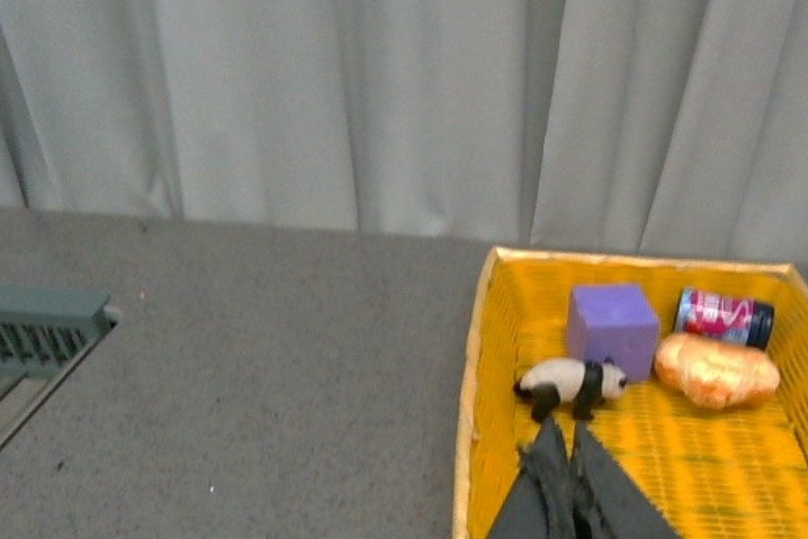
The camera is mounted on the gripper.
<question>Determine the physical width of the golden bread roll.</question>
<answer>About 5.1 cm across.</answer>
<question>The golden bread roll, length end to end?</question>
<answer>Around 9.3 cm, longest side.</answer>
